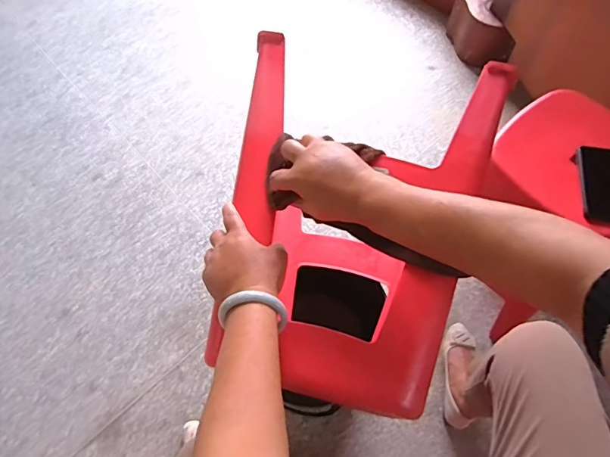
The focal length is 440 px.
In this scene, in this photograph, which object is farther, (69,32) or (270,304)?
(69,32)

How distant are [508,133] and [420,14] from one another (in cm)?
106.8

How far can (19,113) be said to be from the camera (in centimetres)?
150.0

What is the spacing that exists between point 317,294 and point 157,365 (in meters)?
0.46

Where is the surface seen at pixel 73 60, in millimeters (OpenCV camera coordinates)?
(-853, -619, 1608)

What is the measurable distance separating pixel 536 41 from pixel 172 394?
143.2 centimetres

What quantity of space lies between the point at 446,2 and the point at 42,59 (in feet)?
4.97

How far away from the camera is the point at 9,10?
174.7cm

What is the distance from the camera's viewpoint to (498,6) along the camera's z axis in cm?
140.2

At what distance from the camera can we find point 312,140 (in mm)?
523

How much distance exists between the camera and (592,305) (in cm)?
29.8

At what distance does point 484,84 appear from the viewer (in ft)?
1.96

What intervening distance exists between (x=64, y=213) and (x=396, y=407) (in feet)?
3.95

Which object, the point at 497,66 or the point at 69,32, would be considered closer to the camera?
the point at 497,66

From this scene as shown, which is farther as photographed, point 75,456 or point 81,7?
point 81,7

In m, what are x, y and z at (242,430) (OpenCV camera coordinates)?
(-0.047, 0.153, 0.331)

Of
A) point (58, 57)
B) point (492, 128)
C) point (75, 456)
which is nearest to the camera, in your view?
point (492, 128)

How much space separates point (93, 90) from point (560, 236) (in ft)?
5.28

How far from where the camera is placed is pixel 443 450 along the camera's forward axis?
3.307 ft

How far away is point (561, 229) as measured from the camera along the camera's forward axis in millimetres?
344

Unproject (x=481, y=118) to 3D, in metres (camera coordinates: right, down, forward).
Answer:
(0.235, -0.146, 0.580)

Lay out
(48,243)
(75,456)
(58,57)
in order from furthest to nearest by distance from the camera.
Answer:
(58,57)
(48,243)
(75,456)

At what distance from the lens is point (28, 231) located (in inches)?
51.33
